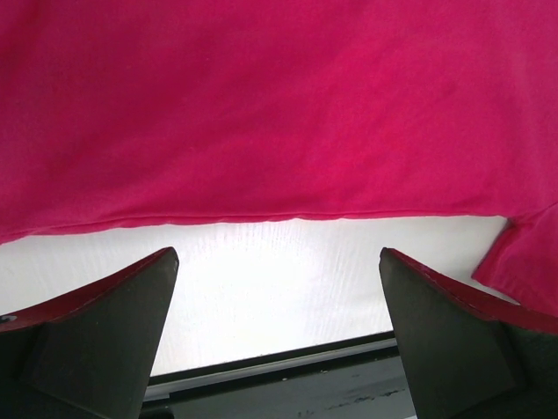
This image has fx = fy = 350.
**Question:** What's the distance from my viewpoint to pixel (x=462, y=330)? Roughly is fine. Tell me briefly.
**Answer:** Maybe 3 in.

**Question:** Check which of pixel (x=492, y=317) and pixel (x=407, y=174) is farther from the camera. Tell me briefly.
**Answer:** I'd go with pixel (x=407, y=174).

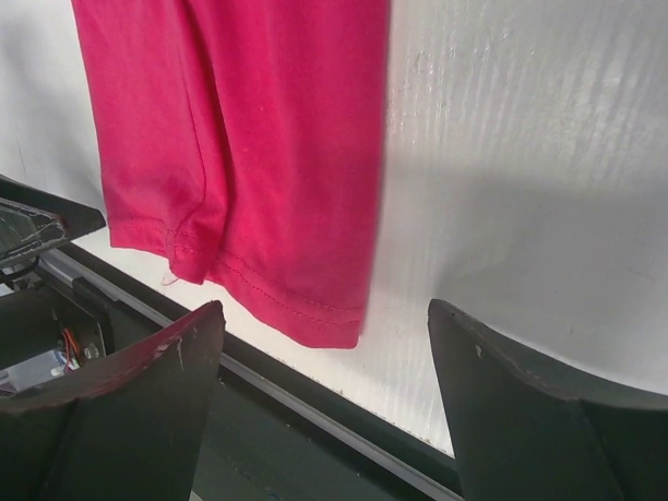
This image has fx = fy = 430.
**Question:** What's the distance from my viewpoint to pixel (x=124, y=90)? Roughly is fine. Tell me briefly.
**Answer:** Maybe 9 in.

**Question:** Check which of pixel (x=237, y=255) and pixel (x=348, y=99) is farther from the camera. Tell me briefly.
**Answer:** I'd go with pixel (x=237, y=255).

